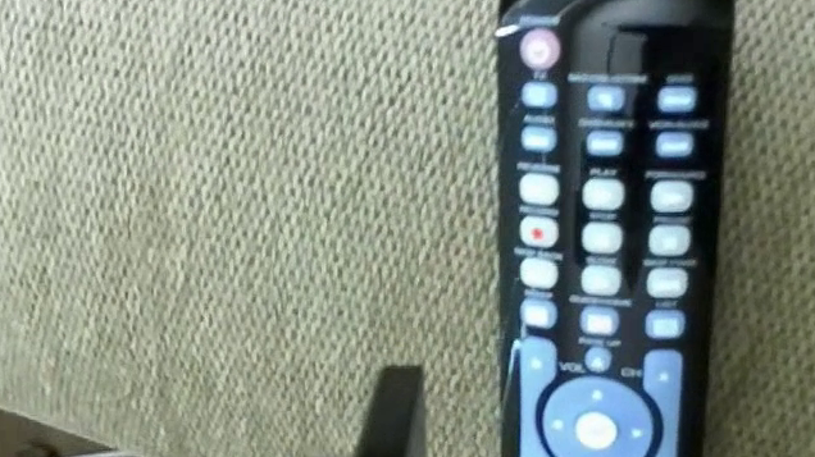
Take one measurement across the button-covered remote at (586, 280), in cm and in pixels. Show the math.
True span ≈ 4.7 cm
Edges: (499, 276), (714, 286)
Span in the image = √((714 - 499)² + (286 - 276)²) = 215 px
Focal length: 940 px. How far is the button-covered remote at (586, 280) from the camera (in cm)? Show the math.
Depth = focal length × true span / span in the image = 940 × 4.7 / 215 = 20.5 cm
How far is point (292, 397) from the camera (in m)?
0.266
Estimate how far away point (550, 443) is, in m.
0.216
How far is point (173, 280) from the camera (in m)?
0.263
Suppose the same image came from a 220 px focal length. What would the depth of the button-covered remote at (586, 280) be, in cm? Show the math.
Depth = focal length × true span / span in the image = 220 × 4.7 / 215 = 4.8 cm
